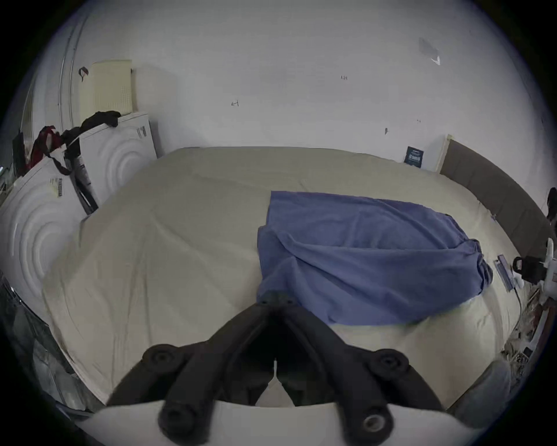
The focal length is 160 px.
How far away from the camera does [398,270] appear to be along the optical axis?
0.686 ft

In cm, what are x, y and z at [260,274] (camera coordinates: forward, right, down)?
(24.7, -2.9, 7.9)

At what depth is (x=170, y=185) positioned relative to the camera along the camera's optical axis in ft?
1.573

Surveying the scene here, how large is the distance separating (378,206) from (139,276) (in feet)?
1.849

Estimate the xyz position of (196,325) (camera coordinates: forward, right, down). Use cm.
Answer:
(17.9, -11.3, 13.9)

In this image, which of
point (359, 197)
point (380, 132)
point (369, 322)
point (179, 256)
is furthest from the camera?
point (380, 132)

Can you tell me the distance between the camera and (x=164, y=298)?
20.0cm

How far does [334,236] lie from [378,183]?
0.392 metres

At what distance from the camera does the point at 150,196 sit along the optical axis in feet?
1.415

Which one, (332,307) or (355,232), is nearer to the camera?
(332,307)

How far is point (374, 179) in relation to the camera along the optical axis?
1.820ft

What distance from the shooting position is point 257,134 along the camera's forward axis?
926mm

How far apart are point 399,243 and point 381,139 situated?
946mm

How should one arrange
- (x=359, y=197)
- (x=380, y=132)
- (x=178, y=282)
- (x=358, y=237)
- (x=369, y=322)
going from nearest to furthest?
1. (x=369, y=322)
2. (x=178, y=282)
3. (x=358, y=237)
4. (x=359, y=197)
5. (x=380, y=132)

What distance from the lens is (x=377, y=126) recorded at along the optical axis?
2.684ft

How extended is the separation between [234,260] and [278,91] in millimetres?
960

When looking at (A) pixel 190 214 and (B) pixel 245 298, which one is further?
(A) pixel 190 214

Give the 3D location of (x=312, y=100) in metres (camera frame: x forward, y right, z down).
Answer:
(0.775, 0.193, -0.718)

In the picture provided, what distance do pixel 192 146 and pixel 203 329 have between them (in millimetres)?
1163

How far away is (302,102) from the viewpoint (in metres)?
0.787

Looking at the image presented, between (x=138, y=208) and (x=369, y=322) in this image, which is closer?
(x=369, y=322)

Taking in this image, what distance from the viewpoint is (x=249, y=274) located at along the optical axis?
24.5 cm

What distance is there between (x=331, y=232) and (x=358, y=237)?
0.185ft
